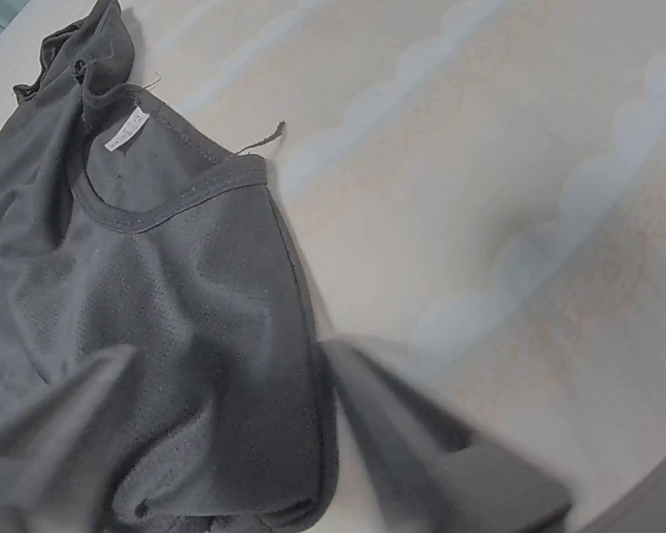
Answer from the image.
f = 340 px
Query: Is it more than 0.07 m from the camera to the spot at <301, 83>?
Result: yep
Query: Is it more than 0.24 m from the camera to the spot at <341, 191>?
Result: nope
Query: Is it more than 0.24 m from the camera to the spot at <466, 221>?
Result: nope
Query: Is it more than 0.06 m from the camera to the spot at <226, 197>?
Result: yep
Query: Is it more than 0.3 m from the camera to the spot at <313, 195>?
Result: nope
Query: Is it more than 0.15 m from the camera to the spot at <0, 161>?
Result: yep
